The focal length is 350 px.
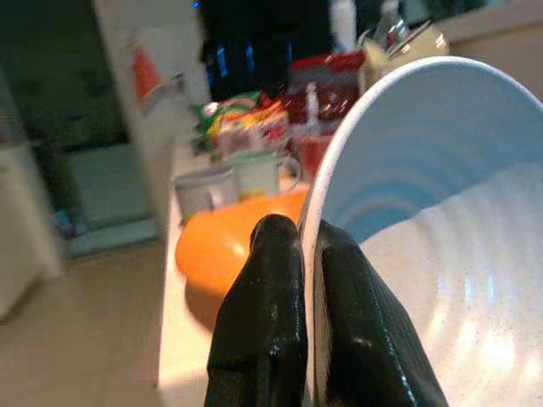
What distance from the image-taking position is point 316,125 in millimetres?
660

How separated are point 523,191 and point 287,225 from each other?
0.124 metres

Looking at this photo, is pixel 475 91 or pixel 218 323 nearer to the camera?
pixel 218 323

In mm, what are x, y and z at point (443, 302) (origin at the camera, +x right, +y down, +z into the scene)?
(75, 44, 154)

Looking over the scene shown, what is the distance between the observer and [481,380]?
14.1 centimetres

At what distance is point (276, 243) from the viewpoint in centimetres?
7.5

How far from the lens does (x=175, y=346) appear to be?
10.54 inches

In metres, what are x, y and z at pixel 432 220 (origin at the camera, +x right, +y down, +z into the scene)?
(0.071, 0.007, 0.156)

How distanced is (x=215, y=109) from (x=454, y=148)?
0.605 m

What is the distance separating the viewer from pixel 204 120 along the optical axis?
659 mm

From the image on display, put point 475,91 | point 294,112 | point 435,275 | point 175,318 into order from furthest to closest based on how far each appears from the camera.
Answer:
point 294,112
point 175,318
point 435,275
point 475,91

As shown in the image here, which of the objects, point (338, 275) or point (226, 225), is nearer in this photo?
point (338, 275)

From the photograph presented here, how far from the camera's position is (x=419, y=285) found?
0.153 m

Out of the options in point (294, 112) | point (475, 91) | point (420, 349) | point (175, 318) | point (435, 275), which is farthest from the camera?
point (294, 112)

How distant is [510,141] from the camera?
0.139m

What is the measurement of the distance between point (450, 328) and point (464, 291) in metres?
0.018

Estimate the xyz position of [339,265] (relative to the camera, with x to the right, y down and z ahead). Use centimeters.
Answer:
(1.3, 1.3, 7.1)

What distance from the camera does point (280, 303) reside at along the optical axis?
6.0 centimetres

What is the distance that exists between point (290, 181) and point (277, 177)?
0.087 metres

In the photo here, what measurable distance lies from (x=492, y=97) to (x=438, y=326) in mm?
96

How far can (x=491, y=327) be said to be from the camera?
15.0 centimetres

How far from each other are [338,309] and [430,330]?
0.110 meters

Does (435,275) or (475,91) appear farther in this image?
(435,275)
